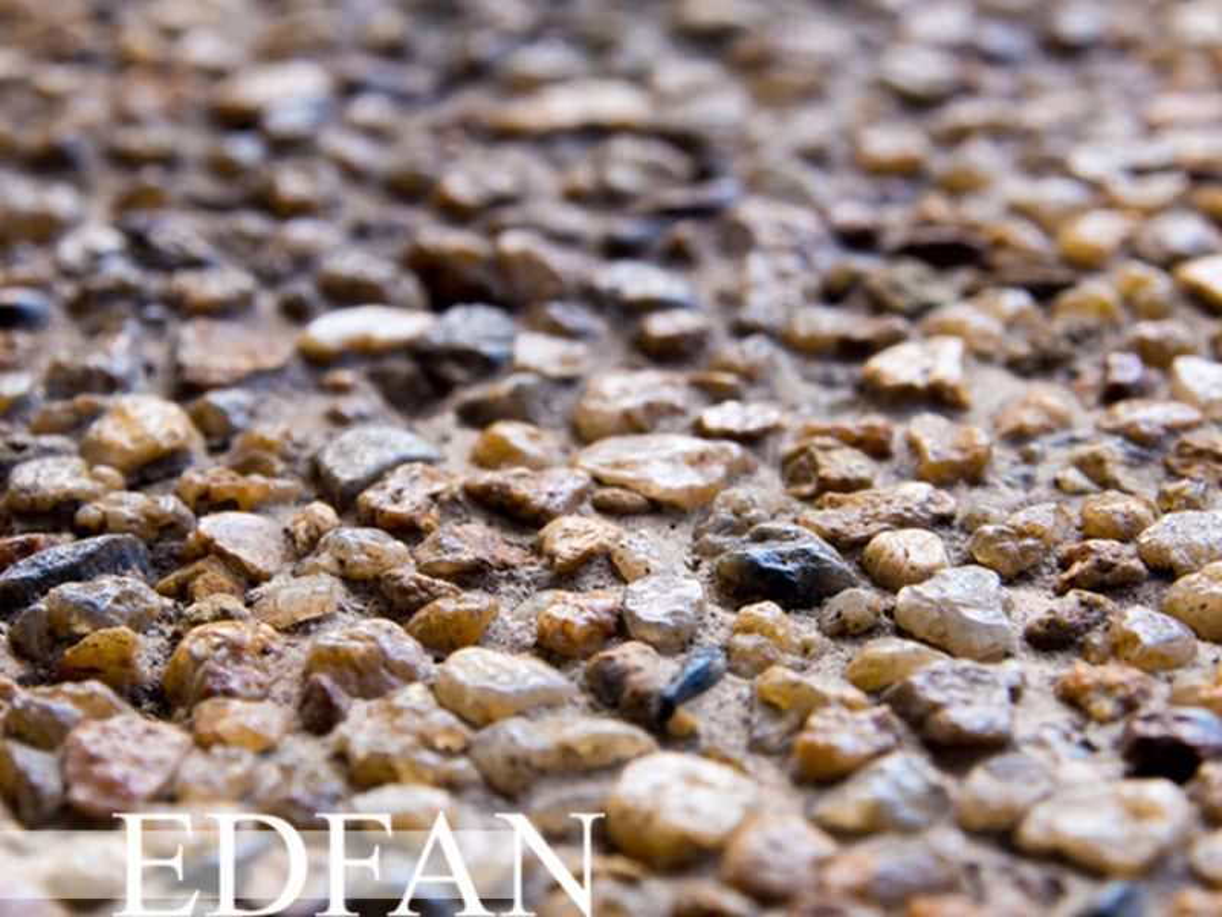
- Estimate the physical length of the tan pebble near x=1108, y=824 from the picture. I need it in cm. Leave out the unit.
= 1.4
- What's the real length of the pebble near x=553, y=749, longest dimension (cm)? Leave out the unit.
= 1.5
